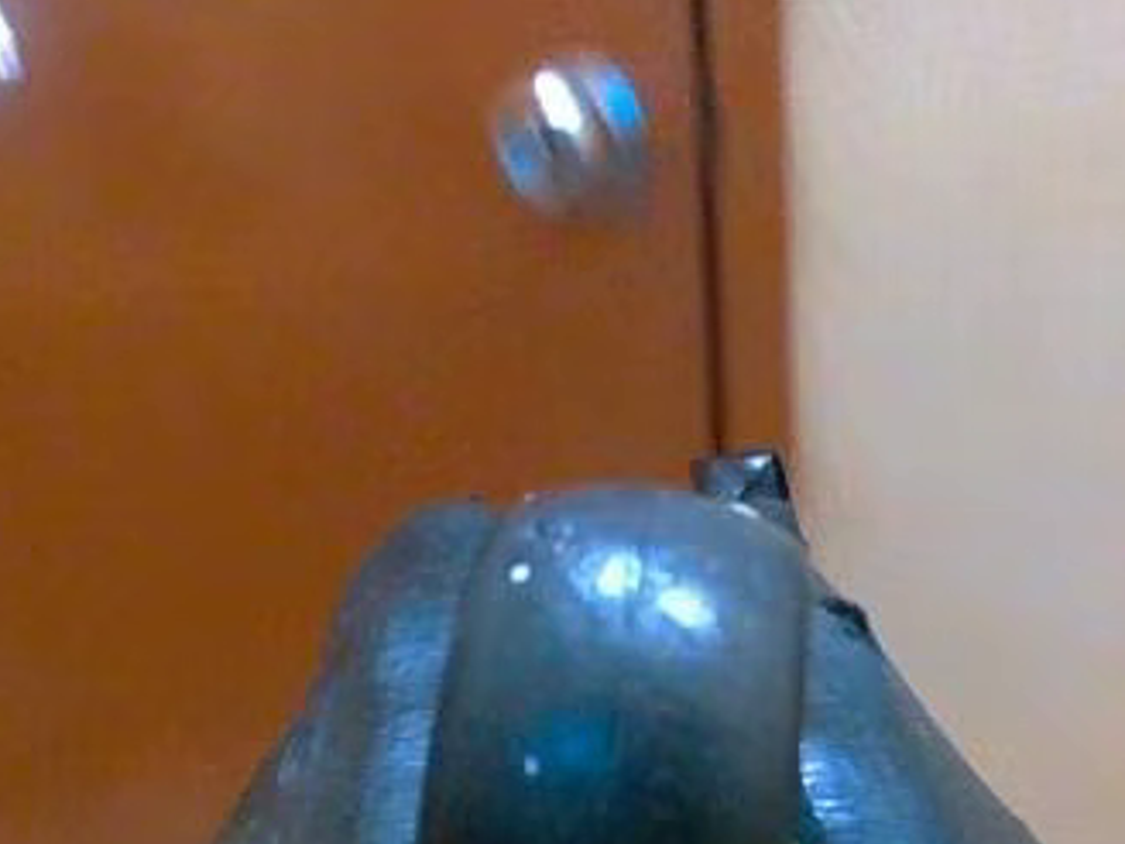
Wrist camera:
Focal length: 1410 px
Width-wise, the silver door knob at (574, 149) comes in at 7.0 centimetres.
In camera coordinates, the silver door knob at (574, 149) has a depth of 61.4 centimetres.
